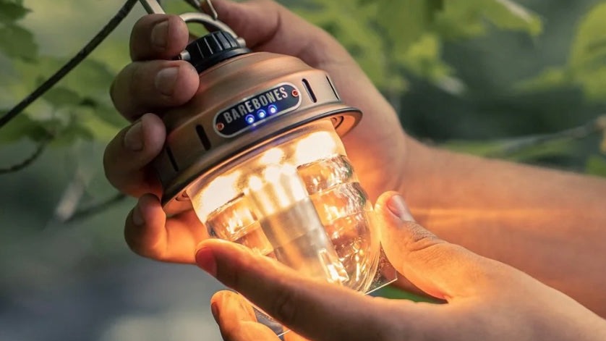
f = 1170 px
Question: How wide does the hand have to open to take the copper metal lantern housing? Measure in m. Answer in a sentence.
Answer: It's about 0.088 m across.

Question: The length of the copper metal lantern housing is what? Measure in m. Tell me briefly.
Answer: About 0.126 m, I think.

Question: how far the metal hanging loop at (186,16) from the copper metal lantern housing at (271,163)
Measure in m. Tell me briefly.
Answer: 0.075 m or so.

